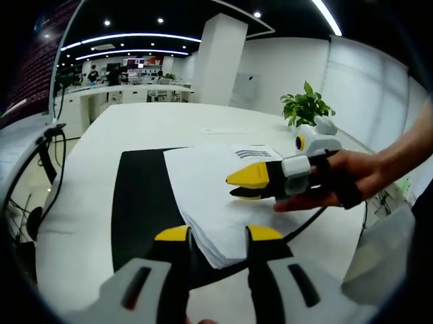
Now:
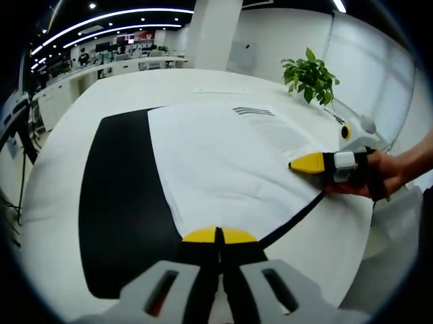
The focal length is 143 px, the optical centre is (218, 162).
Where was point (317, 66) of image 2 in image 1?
[314, 99]
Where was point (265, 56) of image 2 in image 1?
[267, 88]
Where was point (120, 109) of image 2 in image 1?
[138, 145]
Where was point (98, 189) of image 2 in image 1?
[128, 215]
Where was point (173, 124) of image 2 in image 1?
[186, 166]
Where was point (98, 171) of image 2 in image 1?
[126, 201]
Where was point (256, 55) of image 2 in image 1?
[258, 86]
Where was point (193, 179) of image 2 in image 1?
[204, 213]
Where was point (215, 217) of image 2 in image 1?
[220, 239]
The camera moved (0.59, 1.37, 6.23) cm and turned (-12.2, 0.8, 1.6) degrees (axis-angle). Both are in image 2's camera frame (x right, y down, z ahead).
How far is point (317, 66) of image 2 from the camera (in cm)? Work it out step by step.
In image 1: (314, 99)
Lens distortion: too large to triangulate
Depth by eye ≈ 55.2 cm
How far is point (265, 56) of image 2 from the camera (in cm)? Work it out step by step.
In image 1: (267, 88)
Lens distortion: too large to triangulate
Depth by eye ≈ 225.7 cm
